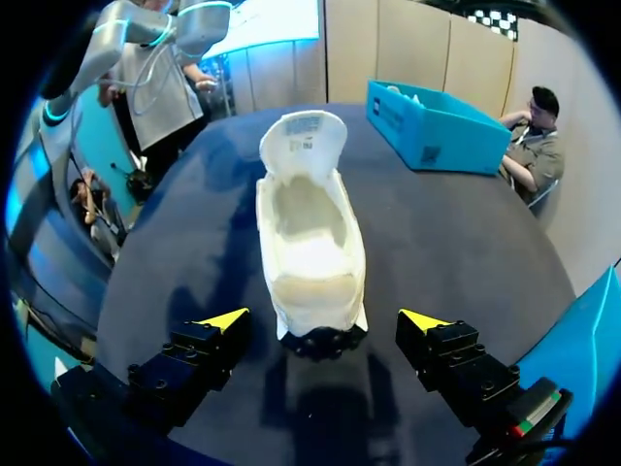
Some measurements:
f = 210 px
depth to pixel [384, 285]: 23 cm
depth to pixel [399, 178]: 37 cm
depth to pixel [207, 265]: 26 cm
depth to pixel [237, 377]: 17 cm
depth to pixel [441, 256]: 25 cm
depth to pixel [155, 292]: 22 cm
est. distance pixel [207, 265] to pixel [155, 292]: 10 cm
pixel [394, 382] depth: 16 cm
